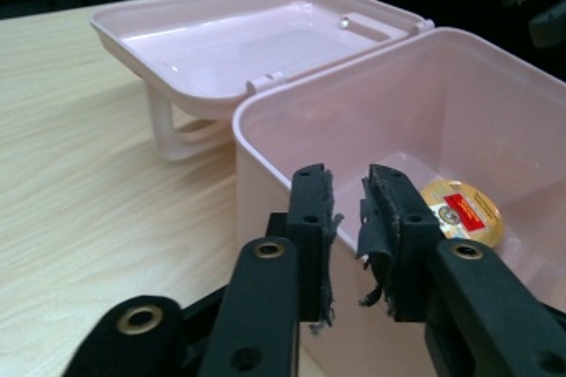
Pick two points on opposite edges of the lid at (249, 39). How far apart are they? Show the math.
Actual span: about 22.2 cm
Opposite edges: (123, 61), (408, 12)
Span in the image = sqrt((408 - 123)^2 + (61 - 12)^2) = 289 px
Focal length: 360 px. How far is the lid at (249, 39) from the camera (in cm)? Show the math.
Distance = focal length * actual span / span in the image = 360 * 22.2 / 289 = 27.7 cm
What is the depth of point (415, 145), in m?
0.346
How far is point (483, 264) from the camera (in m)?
0.069
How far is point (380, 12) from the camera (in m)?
0.315
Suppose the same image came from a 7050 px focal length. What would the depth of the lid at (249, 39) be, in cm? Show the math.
Distance = focal length * actual span / span in the image = 7050 * 22.2 / 289 = 541.6 cm
